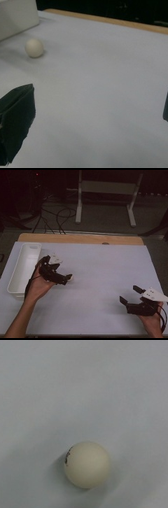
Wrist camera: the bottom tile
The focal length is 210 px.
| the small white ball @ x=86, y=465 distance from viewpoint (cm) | 17.0 |
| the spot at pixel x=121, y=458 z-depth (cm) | 21.1 |
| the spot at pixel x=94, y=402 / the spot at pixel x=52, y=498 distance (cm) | 11.2 |
